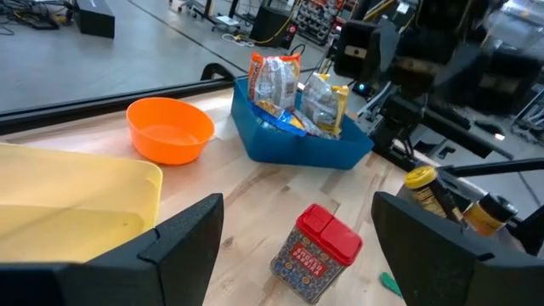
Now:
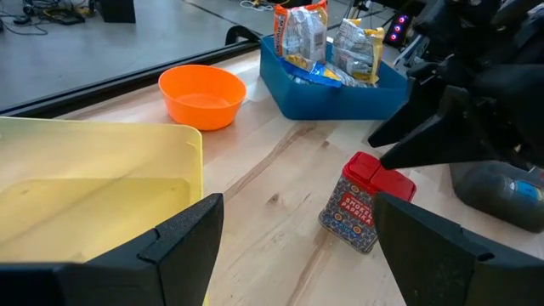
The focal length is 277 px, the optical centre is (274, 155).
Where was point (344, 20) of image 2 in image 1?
[314, 74]
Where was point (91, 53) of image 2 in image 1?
[60, 62]
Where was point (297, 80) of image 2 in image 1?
[265, 124]
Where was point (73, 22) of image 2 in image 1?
[45, 28]
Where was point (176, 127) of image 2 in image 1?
[136, 163]
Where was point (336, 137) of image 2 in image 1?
[296, 183]
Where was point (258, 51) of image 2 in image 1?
[232, 90]
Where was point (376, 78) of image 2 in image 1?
[339, 130]
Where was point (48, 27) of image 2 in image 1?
[15, 28]
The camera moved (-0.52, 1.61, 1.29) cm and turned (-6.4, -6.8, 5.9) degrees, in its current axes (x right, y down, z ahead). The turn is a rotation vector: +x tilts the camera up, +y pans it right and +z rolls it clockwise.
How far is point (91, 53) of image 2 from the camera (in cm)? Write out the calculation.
In image 1: (60, 62)
Lens distortion: small
With the camera's turn undone = (60, 62) rotated by (6.4, 6.8, -5.9) degrees = (92, 56)
Shift in y = 56 - 53 = 3 px, too small to triangulate
Depth ≈ 214.5 cm
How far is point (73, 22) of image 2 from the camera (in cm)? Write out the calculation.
In image 1: (45, 28)
Lens distortion: small
With the camera's turn undone = (45, 28) rotated by (6.4, 6.8, -5.9) degrees = (73, 24)
Shift in y = 24 - 22 = 2 px, too small to triangulate
Depth ≈ 247.8 cm
